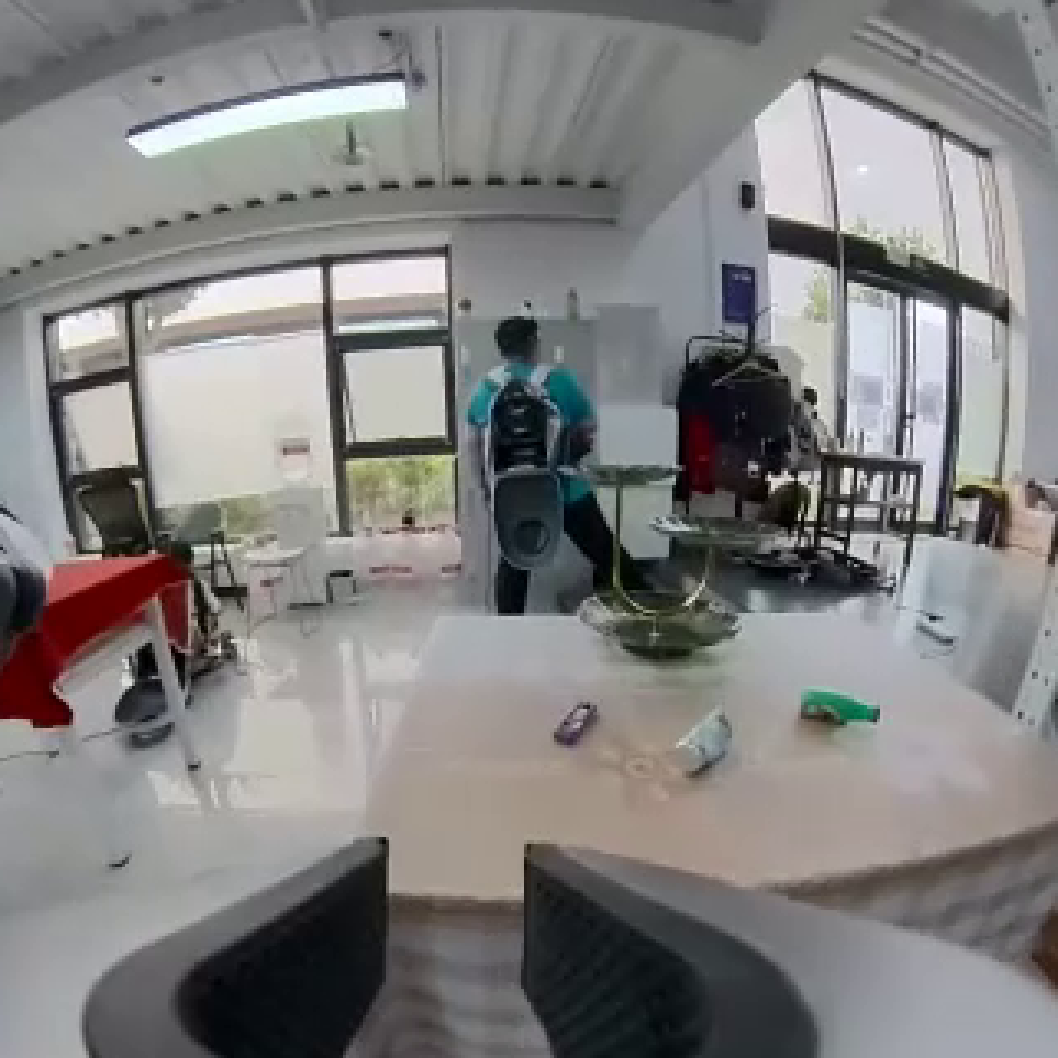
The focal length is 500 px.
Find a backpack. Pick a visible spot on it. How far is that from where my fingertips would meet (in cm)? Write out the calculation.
Where the fingertips would meet: at (430, 841), depth ≈ 10.7 cm
Backpack: at (525, 423), depth ≈ 221.1 cm
Ahead = object depth - fingertip depth = 221.1 - 10.7 = 210.4 cm
Right of the fingertips ≈ 30.3 cm
Down from the fingertips ≈ -89.6 cm
Distance = sqrt(ahead^2 + right^2 + down^2) = sqrt(210.4^2 + 30.3^2 + (-89.6)^2) = 230.7 cm
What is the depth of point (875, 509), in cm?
345.9
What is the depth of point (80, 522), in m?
3.888
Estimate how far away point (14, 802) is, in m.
1.404
